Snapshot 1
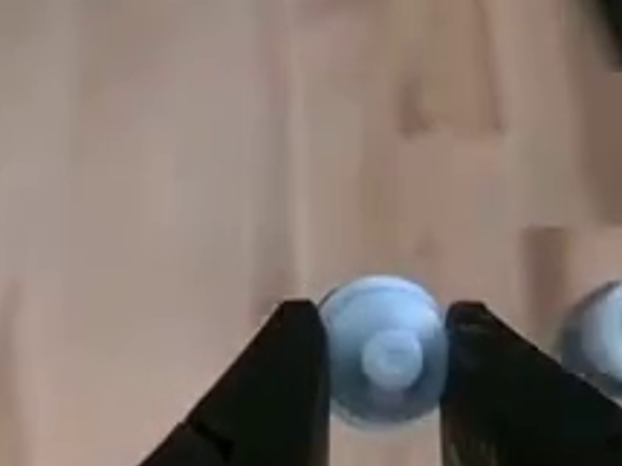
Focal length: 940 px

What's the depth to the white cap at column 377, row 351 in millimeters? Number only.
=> 98
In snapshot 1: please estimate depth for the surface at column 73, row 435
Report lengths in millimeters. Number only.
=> 333
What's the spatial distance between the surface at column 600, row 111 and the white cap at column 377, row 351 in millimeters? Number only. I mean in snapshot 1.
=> 318
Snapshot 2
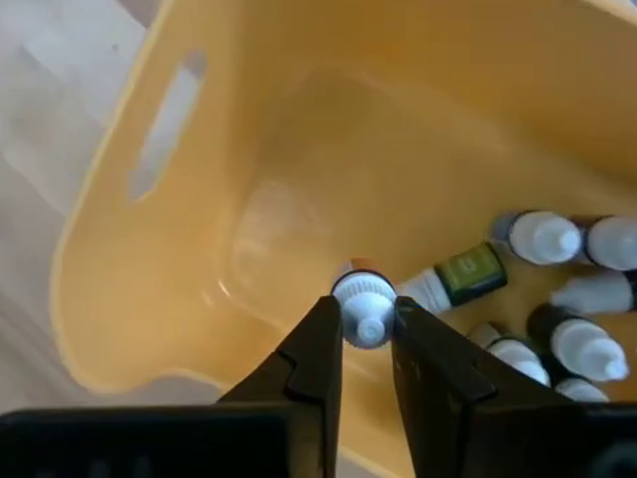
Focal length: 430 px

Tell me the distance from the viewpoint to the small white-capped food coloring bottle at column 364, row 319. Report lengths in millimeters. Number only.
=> 102
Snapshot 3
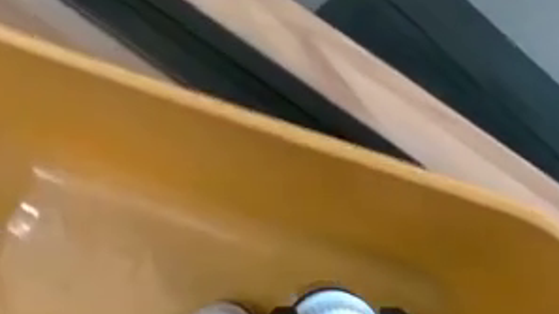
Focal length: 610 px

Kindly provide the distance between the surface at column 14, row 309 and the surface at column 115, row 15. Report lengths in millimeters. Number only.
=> 98
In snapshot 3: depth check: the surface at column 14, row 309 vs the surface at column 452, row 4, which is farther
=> surface at column 452, row 4
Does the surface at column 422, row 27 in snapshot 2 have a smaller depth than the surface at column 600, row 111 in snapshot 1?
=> Yes
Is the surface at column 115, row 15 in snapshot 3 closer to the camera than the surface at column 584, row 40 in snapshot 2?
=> No
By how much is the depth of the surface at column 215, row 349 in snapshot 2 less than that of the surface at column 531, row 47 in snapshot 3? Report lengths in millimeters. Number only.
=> 915
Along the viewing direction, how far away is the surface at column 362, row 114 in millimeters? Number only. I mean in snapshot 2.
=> 174
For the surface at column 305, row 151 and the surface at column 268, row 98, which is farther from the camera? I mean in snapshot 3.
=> surface at column 268, row 98
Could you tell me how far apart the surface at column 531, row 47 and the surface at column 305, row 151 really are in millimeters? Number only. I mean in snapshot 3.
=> 1060
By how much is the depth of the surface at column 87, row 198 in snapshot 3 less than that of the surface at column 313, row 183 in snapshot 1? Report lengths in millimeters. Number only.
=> 177
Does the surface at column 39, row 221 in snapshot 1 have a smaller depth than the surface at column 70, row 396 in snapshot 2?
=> No
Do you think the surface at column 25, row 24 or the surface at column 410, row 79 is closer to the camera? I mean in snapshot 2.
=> surface at column 410, row 79
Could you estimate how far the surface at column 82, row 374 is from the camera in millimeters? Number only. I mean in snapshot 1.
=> 340
